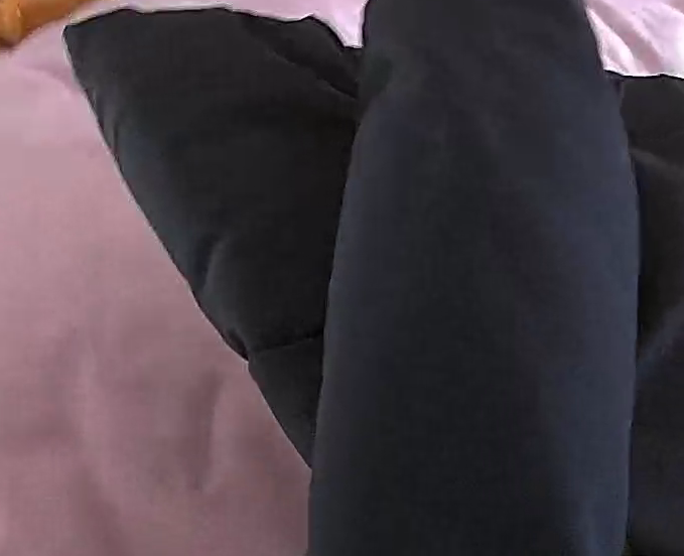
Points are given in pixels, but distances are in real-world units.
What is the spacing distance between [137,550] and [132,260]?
0.146 metres

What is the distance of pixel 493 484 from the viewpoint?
68 millimetres

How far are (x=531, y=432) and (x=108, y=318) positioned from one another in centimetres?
26.0

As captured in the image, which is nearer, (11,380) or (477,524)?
(477,524)

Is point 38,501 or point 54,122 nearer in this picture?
point 38,501

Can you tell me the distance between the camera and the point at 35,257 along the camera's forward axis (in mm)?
305

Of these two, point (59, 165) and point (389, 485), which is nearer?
point (389, 485)

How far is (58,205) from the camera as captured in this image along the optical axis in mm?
327

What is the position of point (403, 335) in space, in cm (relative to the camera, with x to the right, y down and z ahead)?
(0.8, 0.7, 7.9)

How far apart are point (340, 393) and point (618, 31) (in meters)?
0.488

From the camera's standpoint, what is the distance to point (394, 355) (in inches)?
3.08

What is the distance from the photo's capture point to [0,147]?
350mm

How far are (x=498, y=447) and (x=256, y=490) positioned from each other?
185 millimetres

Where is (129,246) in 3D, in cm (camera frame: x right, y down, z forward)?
(-11.3, -1.7, 31.6)

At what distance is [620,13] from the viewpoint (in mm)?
460

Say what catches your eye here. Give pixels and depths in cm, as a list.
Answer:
- pink bedsheet (2, 405): 25.7 cm

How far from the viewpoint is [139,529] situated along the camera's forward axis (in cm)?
23.0

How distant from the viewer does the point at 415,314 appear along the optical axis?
0.080m
